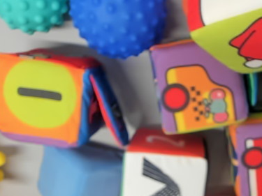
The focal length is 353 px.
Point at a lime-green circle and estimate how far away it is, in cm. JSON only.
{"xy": [43, 96], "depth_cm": 32.0}
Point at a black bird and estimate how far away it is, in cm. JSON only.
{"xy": [164, 189], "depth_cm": 34.1}
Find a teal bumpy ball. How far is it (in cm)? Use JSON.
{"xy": [29, 2], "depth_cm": 31.3}
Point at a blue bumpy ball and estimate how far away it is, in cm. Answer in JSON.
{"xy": [119, 12], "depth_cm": 29.2}
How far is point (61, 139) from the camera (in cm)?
33.2
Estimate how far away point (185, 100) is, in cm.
30.9
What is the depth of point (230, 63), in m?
0.267
